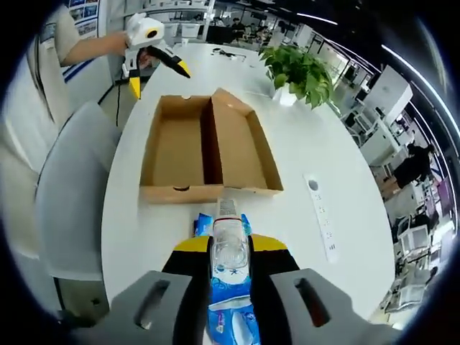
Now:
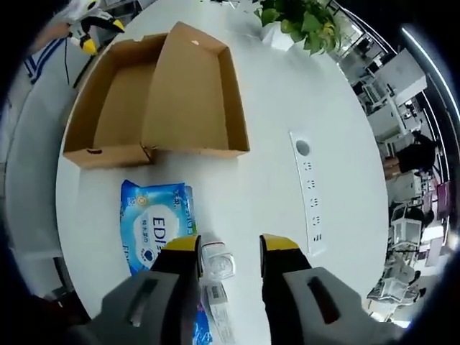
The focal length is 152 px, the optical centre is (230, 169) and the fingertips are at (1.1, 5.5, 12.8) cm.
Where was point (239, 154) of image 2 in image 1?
[277, 192]
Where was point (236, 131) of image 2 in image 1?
[271, 175]
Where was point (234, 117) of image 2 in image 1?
[268, 165]
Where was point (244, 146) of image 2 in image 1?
[280, 186]
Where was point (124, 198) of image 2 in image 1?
[200, 225]
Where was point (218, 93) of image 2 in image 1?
[252, 147]
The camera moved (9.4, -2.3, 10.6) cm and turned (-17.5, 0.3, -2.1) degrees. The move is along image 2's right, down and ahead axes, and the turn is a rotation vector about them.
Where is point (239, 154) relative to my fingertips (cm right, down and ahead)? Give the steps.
Match in image 1: (277, 192)
Lens distortion: too large to triangulate
Depth by eye: about 24.5 cm
Right of the camera = (x - centre x) * depth / focal length = (239 - 230) * 24.5 / 152 = 1.5 cm
Down from the camera = (y - centre y) * depth / focal length = (154 - 169) * 24.5 / 152 = -2.4 cm
Offset = (right, down, depth) - fingertips = (1.5, -2.4, 24.5) - (1.1, 5.5, 12.8) = (0.4, -7.9, 11.7) cm
Would closing now pinch that exact spot? no
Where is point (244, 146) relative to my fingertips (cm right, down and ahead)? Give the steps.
Match in image 1: (280, 186)
Lens distortion: small
With the camera's turn undone = (280, 186) rotated by (17.5, -0.3, 2.1) degrees = (280, 141)
Parallax in x = 280 - 244 = 36 px
Pixels from centre = 280 - 230 = 50 px
Depth = (focal length * move right - pixels from centre * move ahead) / parallax = (152 * 9.4 - 50 * 10.6) / 36 = (1428.8 - 530) / 36 = 898.8 / 36 = 25.0 cm
Right of the camera: about 2.4 cm
Down from the camera: about -3.9 cm
Offset = (right, down, depth) - fingertips = (2.4, -3.9, 25.0) - (1.1, 5.5, 12.8) = (1.3, -9.4, 12.2) cm
Would closing now pinch that exact spot? no
